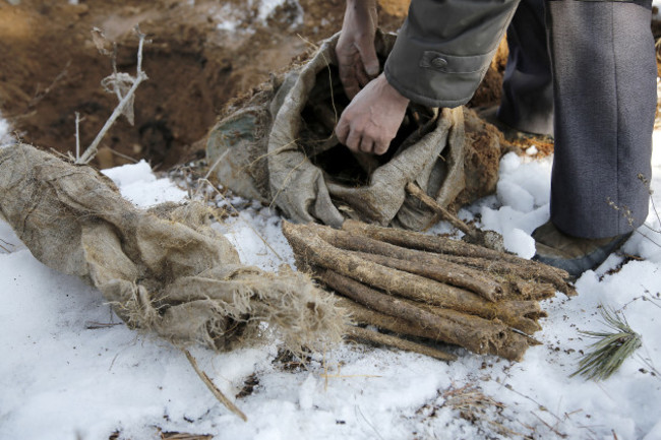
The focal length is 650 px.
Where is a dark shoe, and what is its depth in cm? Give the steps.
Position in the image: (573, 249)
Opposite edges: (535, 246), (614, 251)
Size in pixels = √((614 − 535)² + (251 − 246)²) = 79 px
True size ≈ 13.1 cm
Distance from the camera = focal length × true size / size in pixels = 650 × 13.1 / 79 = 107.8 cm
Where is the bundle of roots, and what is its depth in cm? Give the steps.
Position in the image: (429, 288)
Opposite edges: (295, 253), (545, 314)
Size in pixels = √((545 − 295)² + (314 − 253)²) = 257 px
True size ≈ 36.4 cm
Distance from the camera = focal length × true size / size in pixels = 650 × 36.4 / 257 = 92.1 cm
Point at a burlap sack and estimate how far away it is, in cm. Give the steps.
Position in the image: (334, 176)
Opposite edges: (209, 135), (496, 170)
Size in pixels = √((496 − 209)² + (170 − 135)²) = 289 px
True size ≈ 52.6 cm
Distance from the camera = focal length × true size / size in pixels = 650 × 52.6 / 289 = 118.3 cm
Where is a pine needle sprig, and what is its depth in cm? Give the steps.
Position in the image: (608, 348)
Opposite edges: (588, 378), (625, 318)
Size in pixels = √((625 − 588)² + (378 − 318)²) = 70 px
True size ≈ 9.3 cm
Distance from the camera = focal length × true size / size in pixels = 650 × 9.3 / 70 = 86.4 cm
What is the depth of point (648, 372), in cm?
84.2
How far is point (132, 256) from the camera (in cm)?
90.5
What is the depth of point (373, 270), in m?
0.921
